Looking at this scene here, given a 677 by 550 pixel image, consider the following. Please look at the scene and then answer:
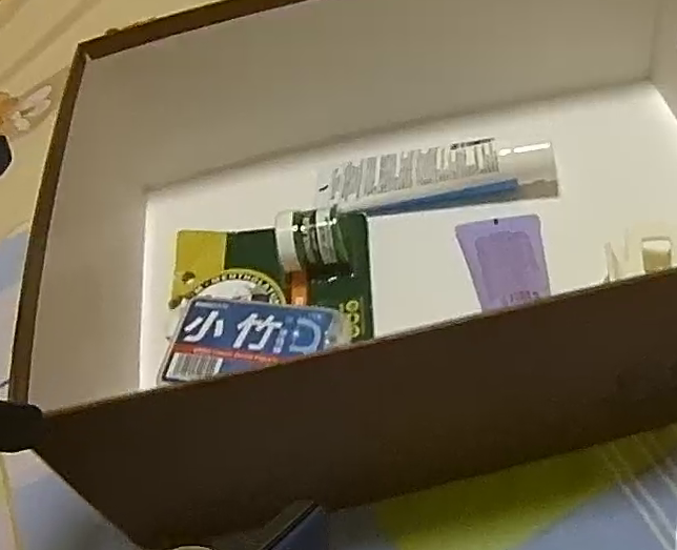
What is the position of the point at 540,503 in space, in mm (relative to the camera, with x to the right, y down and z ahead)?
(79, 91, 294)

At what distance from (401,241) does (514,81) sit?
0.128m

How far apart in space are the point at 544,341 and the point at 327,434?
83 millimetres

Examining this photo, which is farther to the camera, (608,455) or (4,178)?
(4,178)

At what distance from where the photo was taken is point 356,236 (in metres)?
0.423

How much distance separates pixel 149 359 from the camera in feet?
1.325

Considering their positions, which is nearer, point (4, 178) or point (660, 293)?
point (660, 293)

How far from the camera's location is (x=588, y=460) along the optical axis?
0.992ft

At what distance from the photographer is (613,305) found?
23.9 centimetres

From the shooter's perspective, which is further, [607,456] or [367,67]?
[367,67]

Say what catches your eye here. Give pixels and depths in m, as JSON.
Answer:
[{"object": "rigid brown cardboard box", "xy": [457, 429], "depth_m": 0.281}]

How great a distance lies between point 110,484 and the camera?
0.279 meters

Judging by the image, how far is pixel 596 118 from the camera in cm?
45.0

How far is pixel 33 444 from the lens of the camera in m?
0.242

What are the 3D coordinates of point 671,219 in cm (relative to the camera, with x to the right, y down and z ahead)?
(17.7, -3.2, 39.1)

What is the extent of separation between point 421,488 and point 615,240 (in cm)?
17.5

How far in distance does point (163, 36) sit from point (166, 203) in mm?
111

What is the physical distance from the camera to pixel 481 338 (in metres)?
0.243
